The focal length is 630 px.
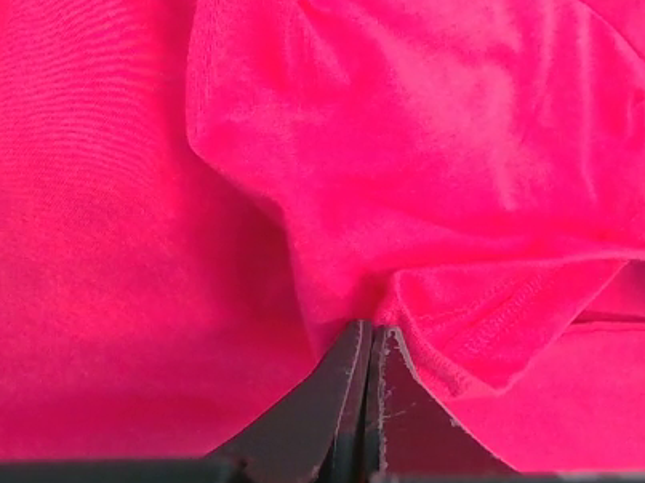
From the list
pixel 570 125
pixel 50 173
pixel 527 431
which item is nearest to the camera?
pixel 50 173

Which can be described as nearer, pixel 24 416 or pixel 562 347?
pixel 24 416

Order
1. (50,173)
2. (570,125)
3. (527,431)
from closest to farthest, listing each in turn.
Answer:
(50,173)
(570,125)
(527,431)

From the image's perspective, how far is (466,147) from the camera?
18.8 cm

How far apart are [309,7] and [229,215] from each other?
60 millimetres

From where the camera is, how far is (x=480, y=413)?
0.217 m

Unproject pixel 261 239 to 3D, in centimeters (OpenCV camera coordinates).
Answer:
(-1.7, -0.1, 18.2)

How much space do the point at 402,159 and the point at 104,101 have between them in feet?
0.263

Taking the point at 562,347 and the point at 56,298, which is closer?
the point at 56,298

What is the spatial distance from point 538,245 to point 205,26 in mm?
123

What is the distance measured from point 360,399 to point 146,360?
9.2 centimetres

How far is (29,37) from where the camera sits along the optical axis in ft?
0.514

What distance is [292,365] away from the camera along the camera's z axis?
0.188 meters

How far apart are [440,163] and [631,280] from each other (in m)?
0.109

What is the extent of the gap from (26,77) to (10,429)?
86 millimetres

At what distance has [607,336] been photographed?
224mm

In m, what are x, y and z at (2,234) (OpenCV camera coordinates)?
(-0.076, -0.002, 0.161)

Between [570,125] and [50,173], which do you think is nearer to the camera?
[50,173]

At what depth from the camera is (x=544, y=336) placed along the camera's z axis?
20.0cm

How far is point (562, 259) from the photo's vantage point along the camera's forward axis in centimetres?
19.9

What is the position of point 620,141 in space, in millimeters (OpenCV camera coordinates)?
(107, -36, 212)

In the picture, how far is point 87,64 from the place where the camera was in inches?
6.37

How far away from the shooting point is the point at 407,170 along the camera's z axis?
18.2 cm
